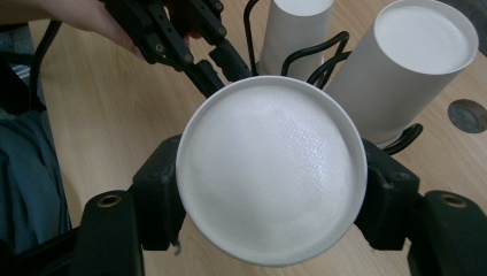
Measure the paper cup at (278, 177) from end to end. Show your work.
Real span ~ 5.7 cm
Endpoints: (204, 103), (339, 238)
Span in the image = sqrt((339 - 204)**2 + (238 - 103)**2) = 191 px
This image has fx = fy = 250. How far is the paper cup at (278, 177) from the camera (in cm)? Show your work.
Distance = focal length * real span / span in the image = 250 * 5.7 / 191 = 7.5 cm
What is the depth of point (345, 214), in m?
0.074
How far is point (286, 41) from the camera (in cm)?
23.4
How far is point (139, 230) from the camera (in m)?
0.063
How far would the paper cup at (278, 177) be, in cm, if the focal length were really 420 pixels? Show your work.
Distance = focal length * real span / span in the image = 420 * 5.7 / 191 = 12.5 cm
